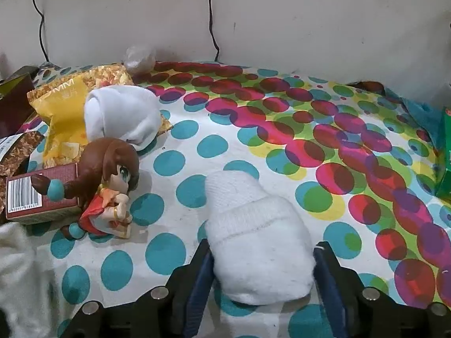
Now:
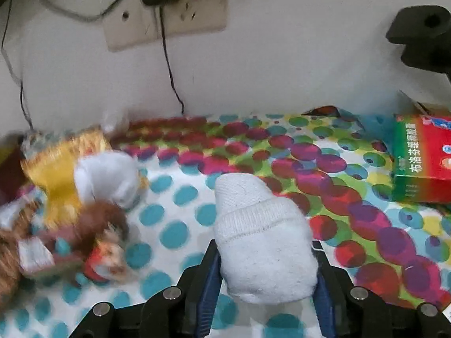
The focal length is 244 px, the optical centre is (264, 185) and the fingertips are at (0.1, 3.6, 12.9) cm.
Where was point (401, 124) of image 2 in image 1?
[450, 118]
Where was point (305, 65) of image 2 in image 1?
[360, 33]
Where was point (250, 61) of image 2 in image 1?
[303, 16]
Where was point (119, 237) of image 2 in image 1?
[127, 184]
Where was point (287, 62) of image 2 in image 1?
[342, 26]
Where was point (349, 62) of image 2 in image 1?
[406, 41]
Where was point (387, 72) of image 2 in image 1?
[440, 61]
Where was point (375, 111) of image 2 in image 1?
[421, 98]
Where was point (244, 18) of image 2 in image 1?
out of view
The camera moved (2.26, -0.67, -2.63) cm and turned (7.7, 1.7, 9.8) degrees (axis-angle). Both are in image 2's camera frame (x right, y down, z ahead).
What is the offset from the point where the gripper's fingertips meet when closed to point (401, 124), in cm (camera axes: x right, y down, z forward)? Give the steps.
Same point in image 1: (450, 118)
Lens distortion: too large to triangulate
Depth by eye ≈ 22.0 cm
Right of the camera ≈ 14.3 cm
Down from the camera ≈ -6.4 cm
From the fingertips = (right, down, depth) - fingertips = (14.3, -6.4, 22.0) - (0.1, 3.6, 12.9) = (14.2, -10.0, 9.1) cm
Between the fingers? no
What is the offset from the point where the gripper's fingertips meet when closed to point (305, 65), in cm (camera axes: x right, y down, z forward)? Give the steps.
Same point in image 1: (360, 33)
Lens distortion: too large to triangulate
Depth by eye ≈ 26.4 cm
Right of the camera ≈ 4.9 cm
Down from the camera ≈ -14.3 cm
From the fingertips = (right, down, depth) - fingertips = (4.9, -14.3, 26.4) - (0.1, 3.6, 12.9) = (4.8, -17.9, 13.5) cm
Between the fingers? no
